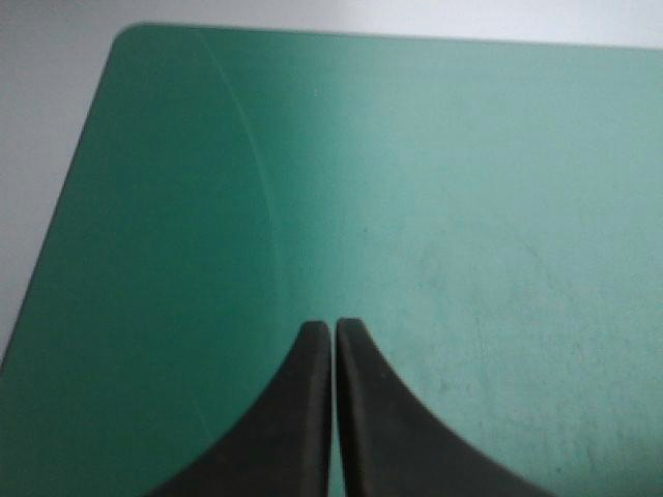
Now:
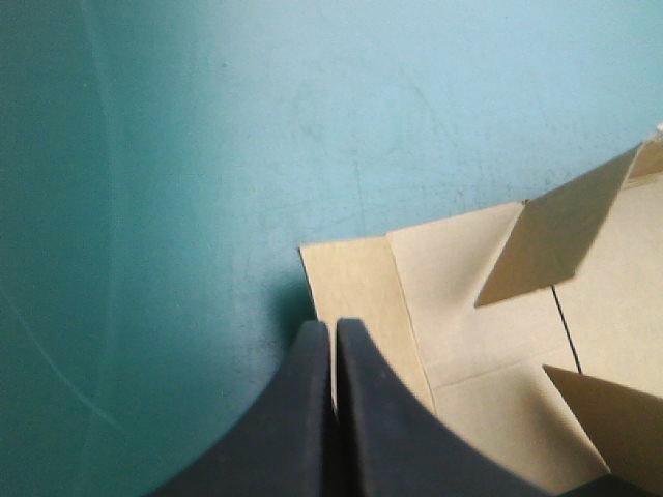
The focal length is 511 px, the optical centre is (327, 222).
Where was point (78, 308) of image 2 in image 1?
hidden
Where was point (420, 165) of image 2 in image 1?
[536, 317]
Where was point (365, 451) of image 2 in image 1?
on the gripper
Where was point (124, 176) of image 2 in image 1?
[287, 316]
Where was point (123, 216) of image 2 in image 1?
[284, 349]
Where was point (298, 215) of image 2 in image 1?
[424, 357]
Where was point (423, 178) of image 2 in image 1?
[540, 329]
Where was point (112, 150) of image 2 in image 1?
[280, 296]
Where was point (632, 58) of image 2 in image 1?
out of view
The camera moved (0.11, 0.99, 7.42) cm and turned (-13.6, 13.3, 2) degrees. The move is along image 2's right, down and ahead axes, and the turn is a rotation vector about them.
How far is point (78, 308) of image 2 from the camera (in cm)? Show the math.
Match in image 1: hidden, so can't triangulate
Depth ≈ 28.7 cm
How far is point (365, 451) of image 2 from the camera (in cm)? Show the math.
Match in image 1: it moves with the camera, so can't triangulate
Depth ≈ 6.8 cm
